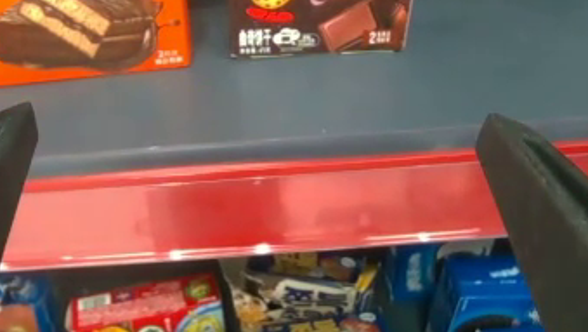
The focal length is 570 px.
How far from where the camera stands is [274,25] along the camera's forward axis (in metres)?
0.27

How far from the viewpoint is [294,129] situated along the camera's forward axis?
0.24 metres

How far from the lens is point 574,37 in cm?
30.4

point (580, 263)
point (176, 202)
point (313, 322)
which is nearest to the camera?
point (580, 263)

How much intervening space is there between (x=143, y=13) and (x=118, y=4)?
1.1cm

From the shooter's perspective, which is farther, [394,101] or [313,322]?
[313,322]

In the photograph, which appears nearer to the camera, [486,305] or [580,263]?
[580,263]

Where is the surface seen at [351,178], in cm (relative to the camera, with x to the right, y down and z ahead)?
(2.2, 0.5, 23.6)

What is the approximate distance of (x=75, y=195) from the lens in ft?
0.72

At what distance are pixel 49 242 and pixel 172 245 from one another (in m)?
0.05

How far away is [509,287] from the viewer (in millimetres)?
521

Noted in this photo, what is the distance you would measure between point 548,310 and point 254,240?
0.15m

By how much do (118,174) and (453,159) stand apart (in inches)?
5.36

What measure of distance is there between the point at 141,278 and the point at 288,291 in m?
0.16

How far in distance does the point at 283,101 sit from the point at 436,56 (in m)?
0.08

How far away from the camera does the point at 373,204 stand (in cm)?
24.3

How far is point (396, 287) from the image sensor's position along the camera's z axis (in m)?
0.62

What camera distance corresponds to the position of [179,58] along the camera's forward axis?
266mm

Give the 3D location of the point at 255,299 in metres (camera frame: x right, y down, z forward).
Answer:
(-0.035, 0.119, 0.507)

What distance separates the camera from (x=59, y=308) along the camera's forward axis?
1.757 ft

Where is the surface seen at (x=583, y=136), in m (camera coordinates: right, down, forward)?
(0.120, -0.012, 0.258)

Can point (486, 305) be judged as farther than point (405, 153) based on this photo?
Yes

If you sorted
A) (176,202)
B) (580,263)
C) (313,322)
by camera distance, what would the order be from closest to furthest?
(580,263) → (176,202) → (313,322)
